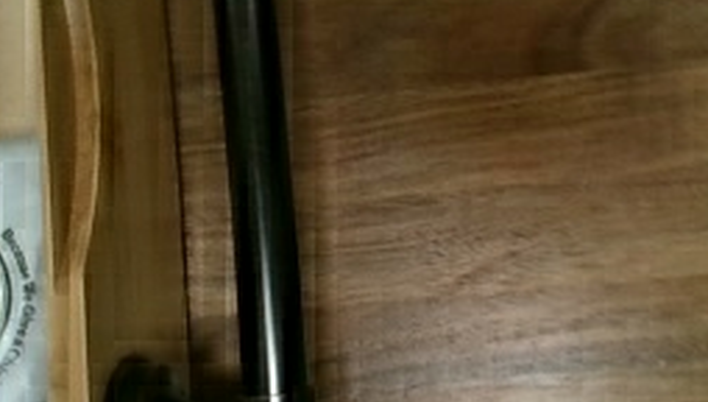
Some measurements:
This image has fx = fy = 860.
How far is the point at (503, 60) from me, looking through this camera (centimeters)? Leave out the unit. 35.6
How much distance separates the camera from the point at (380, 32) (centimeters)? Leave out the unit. 36.6
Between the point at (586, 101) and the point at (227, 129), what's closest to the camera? point at (227, 129)
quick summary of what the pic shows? A blurry close-up of a shiny black bar in front of a brown wood-grain surface, with lighter wooden pieces and part of a pale item with dark printed lettering at the left.
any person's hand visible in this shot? No, none visible.
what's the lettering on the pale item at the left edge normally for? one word Reading
